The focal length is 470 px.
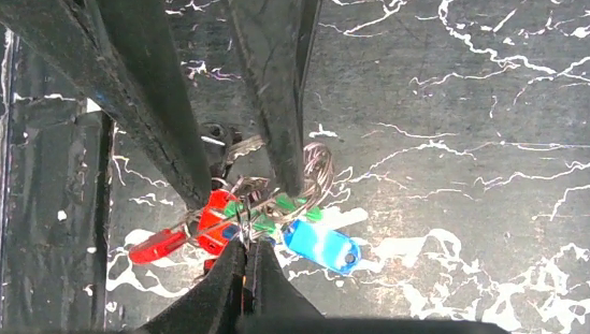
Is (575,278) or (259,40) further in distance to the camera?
(575,278)

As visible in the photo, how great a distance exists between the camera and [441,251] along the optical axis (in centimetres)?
27.7

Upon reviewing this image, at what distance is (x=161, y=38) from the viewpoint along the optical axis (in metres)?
0.123

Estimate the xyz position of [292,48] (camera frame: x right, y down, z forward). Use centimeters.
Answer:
(-0.1, -2.5, 10.0)

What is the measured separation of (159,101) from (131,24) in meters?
0.019

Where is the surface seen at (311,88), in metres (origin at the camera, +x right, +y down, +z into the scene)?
(0.009, -0.048, 0.290)

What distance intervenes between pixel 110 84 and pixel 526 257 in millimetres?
256

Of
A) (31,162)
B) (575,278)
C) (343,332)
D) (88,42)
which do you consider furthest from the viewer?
(31,162)

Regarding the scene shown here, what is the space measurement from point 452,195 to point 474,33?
9.9 cm

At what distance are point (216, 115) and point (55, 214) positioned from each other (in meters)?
0.122

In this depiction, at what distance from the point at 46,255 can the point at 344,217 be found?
0.191 meters

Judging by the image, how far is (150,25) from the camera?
0.118m

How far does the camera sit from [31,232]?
0.949ft

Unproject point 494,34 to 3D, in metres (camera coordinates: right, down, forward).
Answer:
(0.119, -0.079, 0.289)

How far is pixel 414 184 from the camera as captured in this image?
0.281m

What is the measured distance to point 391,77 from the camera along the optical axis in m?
0.288

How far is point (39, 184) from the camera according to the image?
0.959 feet

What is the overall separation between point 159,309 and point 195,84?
5.60 inches

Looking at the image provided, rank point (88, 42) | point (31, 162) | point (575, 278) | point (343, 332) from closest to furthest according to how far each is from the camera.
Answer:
point (343, 332) < point (88, 42) < point (575, 278) < point (31, 162)

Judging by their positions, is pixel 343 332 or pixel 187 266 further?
pixel 187 266

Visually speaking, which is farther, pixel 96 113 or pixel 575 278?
pixel 96 113

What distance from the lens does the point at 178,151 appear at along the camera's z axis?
12.0 cm

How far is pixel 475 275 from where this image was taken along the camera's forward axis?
0.275m
